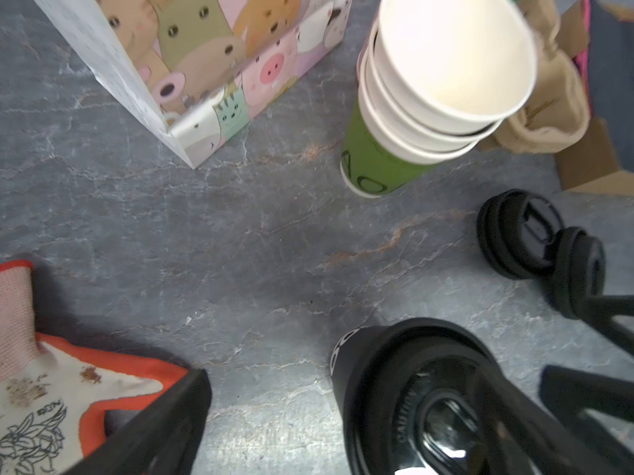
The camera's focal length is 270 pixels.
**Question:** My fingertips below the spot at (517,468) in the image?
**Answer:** No.

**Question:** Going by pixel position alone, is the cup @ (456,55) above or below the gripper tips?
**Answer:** The cup @ (456,55) appears above the gripper tips in the camera image.

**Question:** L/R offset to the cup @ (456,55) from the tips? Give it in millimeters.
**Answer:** My estimate is 70 mm right.

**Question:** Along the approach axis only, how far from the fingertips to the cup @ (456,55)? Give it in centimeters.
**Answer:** 11.7 cm more.

